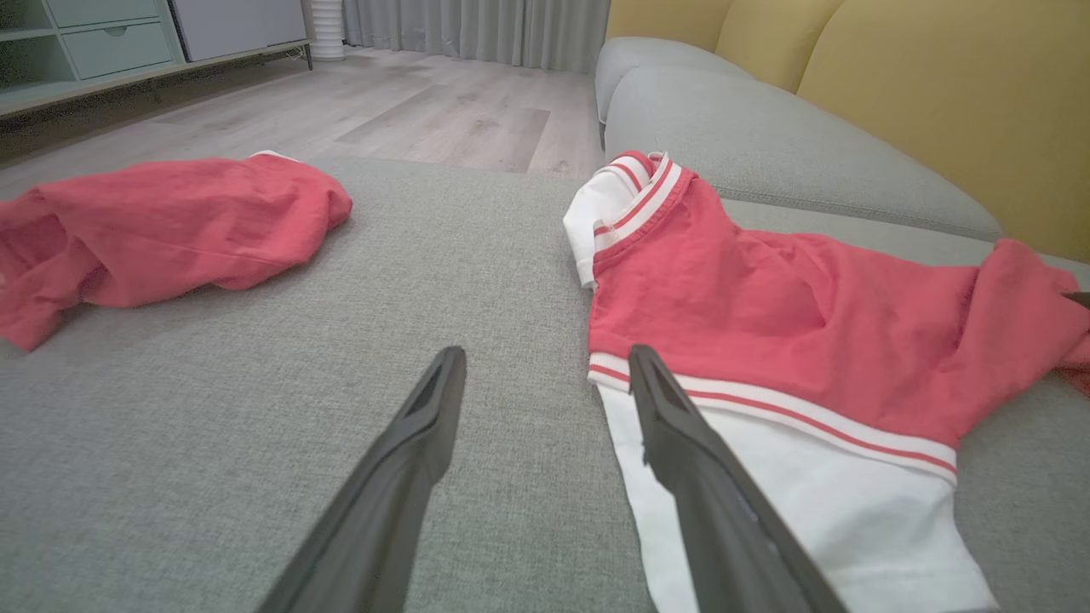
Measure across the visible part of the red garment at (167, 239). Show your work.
Actual size ~ 7.0 cm
Edges: (146, 163), (182, 293)
Apparent size = sqrt((182 - 146)**2 + (293 - 163)**2) = 135 px
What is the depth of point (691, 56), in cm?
166.2
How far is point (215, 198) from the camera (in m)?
0.218
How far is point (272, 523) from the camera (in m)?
0.144
